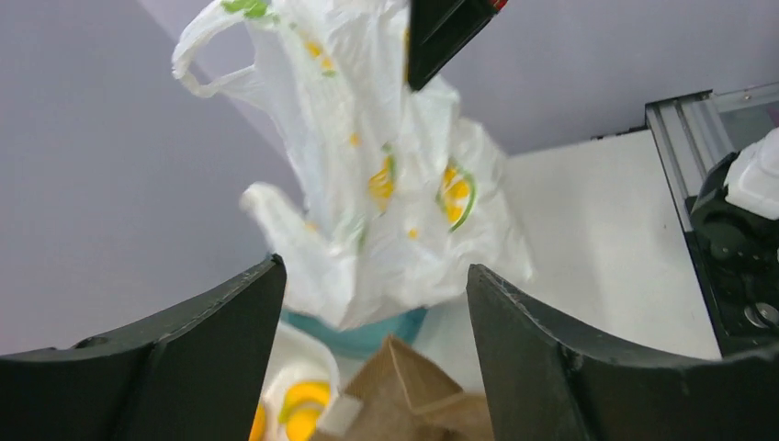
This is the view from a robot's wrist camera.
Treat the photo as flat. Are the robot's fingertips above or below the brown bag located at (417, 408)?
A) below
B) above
B

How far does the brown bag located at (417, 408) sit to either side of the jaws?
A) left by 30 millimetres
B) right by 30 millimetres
B

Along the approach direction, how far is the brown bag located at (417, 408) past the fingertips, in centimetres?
1.0 centimetres

